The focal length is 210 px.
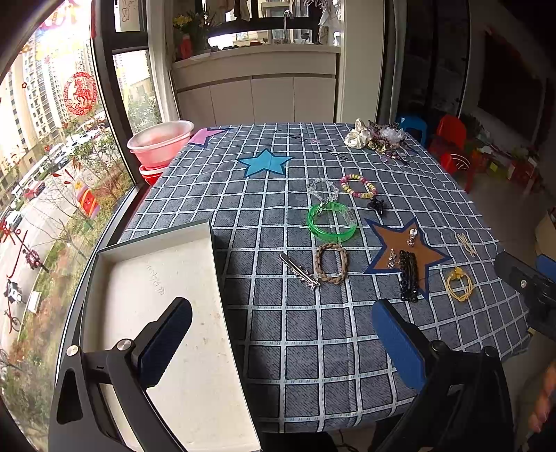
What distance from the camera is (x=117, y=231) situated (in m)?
0.897

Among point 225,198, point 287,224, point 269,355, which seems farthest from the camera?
point 225,198

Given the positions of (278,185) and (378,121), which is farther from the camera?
(378,121)

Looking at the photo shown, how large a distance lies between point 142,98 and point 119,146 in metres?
0.413

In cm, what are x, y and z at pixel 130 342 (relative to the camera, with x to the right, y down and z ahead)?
(-5.9, 4.1, 6.2)

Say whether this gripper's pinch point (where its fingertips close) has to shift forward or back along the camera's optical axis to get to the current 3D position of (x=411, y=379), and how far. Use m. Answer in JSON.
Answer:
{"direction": "back", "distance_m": 0.074}

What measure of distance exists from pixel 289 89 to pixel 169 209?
51.08 inches

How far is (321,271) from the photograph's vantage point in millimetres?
265

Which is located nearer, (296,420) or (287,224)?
(296,420)

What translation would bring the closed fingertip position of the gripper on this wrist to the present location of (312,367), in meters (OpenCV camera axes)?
(0.033, 0.099, 0.062)

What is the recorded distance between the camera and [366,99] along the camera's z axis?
1134 millimetres

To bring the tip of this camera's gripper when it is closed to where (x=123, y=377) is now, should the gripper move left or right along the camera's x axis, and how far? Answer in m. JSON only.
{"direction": "left", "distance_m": 0.051}

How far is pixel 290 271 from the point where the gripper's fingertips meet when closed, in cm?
14.2

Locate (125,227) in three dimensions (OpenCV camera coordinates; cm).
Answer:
(-86.3, -6.0, 96.7)

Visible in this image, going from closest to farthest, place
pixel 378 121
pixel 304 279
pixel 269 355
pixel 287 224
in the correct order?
pixel 269 355
pixel 304 279
pixel 287 224
pixel 378 121

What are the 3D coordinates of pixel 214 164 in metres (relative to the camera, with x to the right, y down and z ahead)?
(-0.156, -0.171, 0.466)

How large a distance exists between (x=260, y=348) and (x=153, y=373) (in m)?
0.163

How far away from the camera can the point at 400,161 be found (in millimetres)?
472

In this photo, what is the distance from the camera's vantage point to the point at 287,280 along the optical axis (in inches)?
10.41

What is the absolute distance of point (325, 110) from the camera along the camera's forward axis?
1319 millimetres

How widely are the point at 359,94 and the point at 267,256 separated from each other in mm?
1380

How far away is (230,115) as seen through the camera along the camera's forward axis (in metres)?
1.337

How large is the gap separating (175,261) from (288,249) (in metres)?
0.163

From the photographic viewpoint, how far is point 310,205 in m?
0.355

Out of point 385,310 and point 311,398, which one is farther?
point 311,398

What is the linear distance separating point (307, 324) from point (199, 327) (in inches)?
4.84

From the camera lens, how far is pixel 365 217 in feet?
1.091
